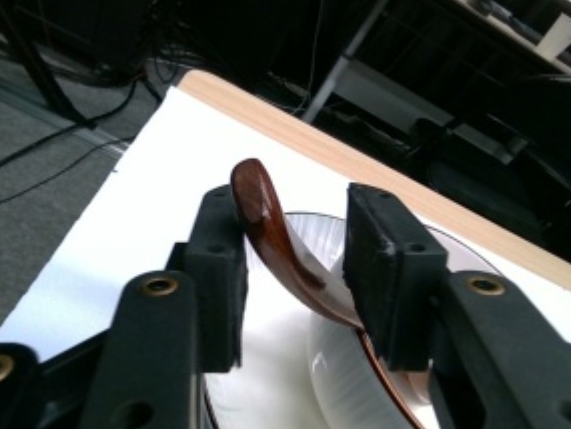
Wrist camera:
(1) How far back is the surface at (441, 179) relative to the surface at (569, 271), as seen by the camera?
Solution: 56.2 cm more distance.
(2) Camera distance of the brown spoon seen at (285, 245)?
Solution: That's 9.0 cm.
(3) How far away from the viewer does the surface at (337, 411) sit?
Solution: Estimated at 14.5 cm.
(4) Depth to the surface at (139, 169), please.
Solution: That's 24.7 cm.
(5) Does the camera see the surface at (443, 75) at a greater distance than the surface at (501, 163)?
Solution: Yes
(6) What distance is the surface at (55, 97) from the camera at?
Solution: Roughly 120.1 cm.
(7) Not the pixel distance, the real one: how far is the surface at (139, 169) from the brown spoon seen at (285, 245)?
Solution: ~18.1 cm
